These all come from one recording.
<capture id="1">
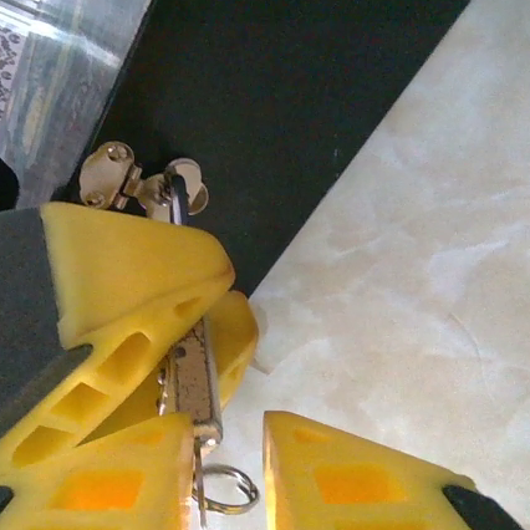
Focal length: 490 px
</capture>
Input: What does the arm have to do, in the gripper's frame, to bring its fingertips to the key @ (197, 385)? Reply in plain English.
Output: Measured from the fingertips in the gripper frame, the key @ (197, 385) lies 0.3 inches to the left, 0.1 inches up and 0.4 inches forward.
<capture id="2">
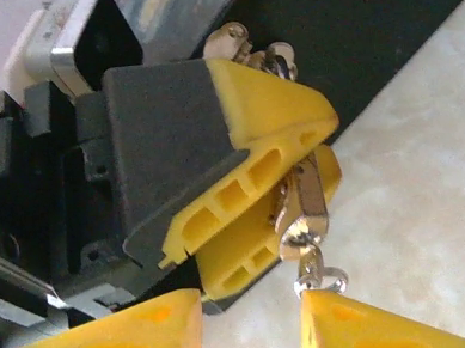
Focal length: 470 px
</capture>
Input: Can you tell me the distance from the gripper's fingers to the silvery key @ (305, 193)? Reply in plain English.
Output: The gap from the gripper tips to the silvery key @ (305, 193) is around 1.8 inches.
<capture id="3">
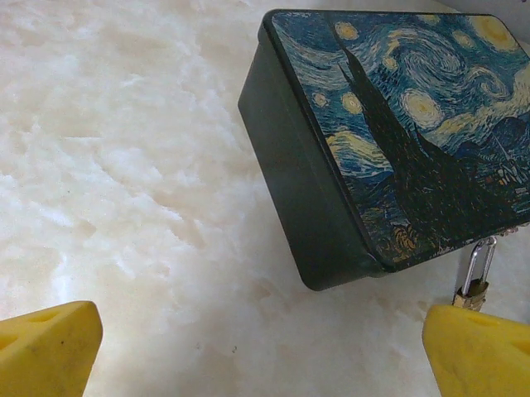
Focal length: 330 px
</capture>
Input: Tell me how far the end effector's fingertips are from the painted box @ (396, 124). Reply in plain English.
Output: Distance from the fingertips to the painted box @ (396, 124): 6.3 inches.
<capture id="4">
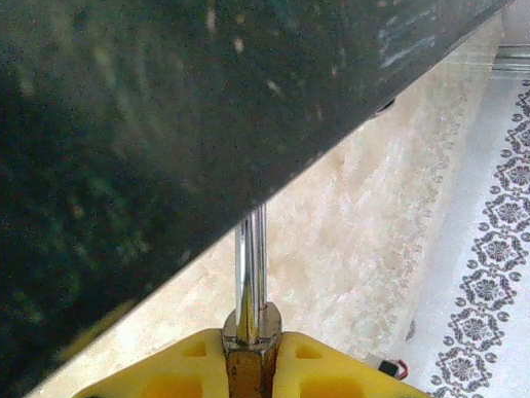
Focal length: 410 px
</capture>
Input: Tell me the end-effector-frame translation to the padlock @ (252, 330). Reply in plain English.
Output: Seen from the gripper's frame, the fingertips reach the padlock @ (252, 330) by moving 0.0 inches to the right, 0.4 inches up and 0.2 inches back.
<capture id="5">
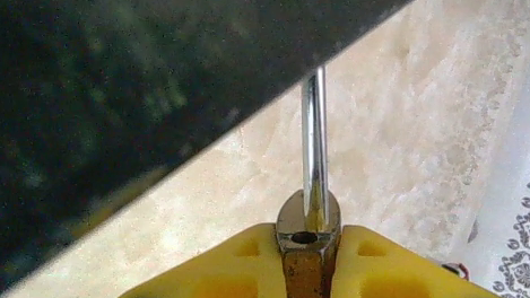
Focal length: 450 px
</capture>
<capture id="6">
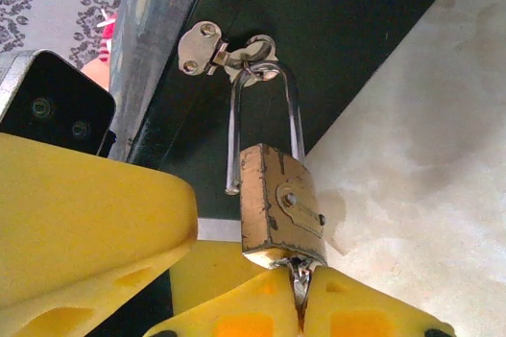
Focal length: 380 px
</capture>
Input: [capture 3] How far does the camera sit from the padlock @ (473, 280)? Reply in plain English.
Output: The picture puts the padlock @ (473, 280) at a depth of 10.0 inches.
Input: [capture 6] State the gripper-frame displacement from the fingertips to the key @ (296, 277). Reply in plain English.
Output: For the tool tip to get to the key @ (296, 277), move it 0.0 inches to the left, 0.4 inches up and 0.2 inches back.
